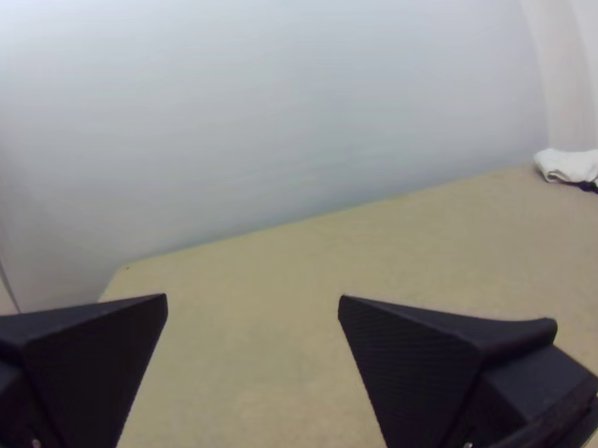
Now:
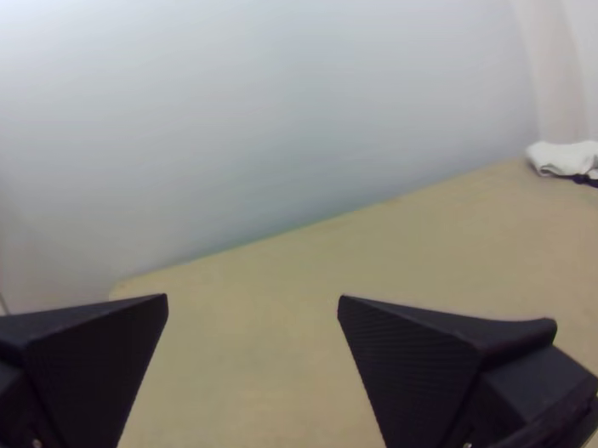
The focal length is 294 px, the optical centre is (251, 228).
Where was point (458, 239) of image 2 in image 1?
[465, 234]
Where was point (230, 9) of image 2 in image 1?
[247, 0]
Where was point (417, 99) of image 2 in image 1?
[428, 97]
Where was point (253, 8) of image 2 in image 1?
[269, 0]
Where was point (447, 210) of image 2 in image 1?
[455, 207]
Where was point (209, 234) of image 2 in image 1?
[216, 220]
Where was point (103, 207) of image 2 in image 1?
[111, 189]
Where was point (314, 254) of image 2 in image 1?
[321, 243]
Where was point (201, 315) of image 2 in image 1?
[204, 297]
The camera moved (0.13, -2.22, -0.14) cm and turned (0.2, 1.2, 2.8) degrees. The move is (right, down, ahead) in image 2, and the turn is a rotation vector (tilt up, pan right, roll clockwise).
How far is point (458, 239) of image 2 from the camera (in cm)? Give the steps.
Match in image 1: (465, 234)
Lens distortion: too large to triangulate
Depth ≈ 36.9 cm
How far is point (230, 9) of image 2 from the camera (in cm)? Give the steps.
Match in image 1: (247, 0)
Lens distortion: too large to triangulate
Depth ≈ 46.3 cm
